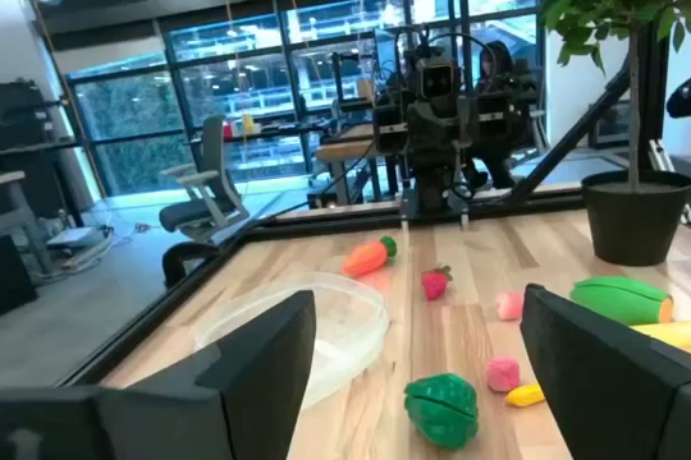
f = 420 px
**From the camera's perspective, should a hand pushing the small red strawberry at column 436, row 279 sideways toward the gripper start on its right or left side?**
right

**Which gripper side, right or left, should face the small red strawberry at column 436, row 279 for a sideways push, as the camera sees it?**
right

